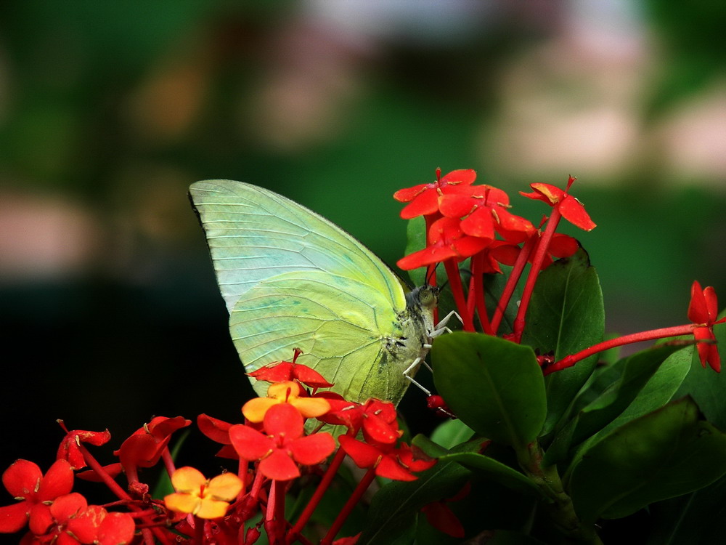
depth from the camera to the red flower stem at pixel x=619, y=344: 206 millimetres
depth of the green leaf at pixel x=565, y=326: 216 millimetres
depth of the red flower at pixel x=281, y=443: 189 millimetres
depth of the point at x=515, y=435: 198 millimetres
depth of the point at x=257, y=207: 281 millimetres
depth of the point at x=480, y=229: 203 millimetres
